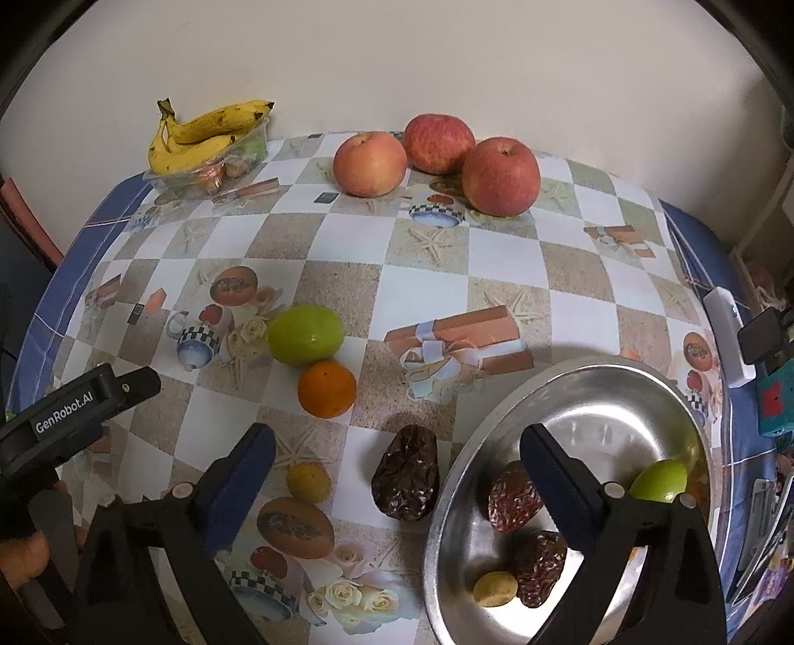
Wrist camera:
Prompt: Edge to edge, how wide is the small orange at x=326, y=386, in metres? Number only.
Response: 0.034

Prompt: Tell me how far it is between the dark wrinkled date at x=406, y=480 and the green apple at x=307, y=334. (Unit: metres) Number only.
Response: 0.103

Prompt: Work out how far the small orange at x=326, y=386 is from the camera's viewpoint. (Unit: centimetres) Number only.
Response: 17.3

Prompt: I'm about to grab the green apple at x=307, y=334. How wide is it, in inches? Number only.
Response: 1.9

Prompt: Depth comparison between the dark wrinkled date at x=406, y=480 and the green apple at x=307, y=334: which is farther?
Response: green apple

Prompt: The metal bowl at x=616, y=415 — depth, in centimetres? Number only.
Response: 17.7

